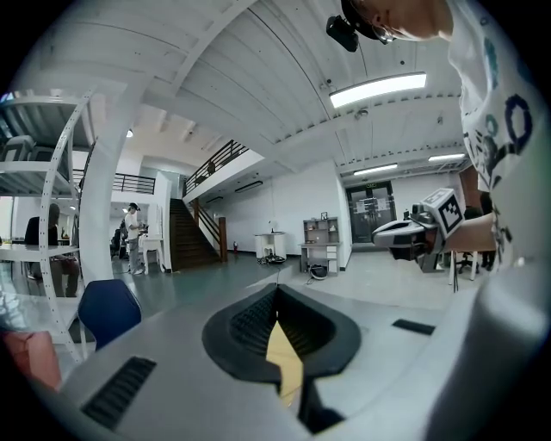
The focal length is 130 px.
Prompt: Which is more close to camera, the point at [179, 169] or the point at [196, 110]? Reply in plain English.
Response: I'd say the point at [196, 110].

Prompt: Which is closer to the camera if you compare the point at [226, 289] and the point at [346, 168]? Reply in plain English.
Response: That would be the point at [226, 289].

Prompt: What's the distance from my viewpoint to the point at [332, 173]? Reply in plain English.
Response: Approximately 3.04 m.

Prompt: In the actual world, the point at [179, 169] is how far from the point at [332, 173]? Reply in plain English.
Response: It's about 7.55 m.

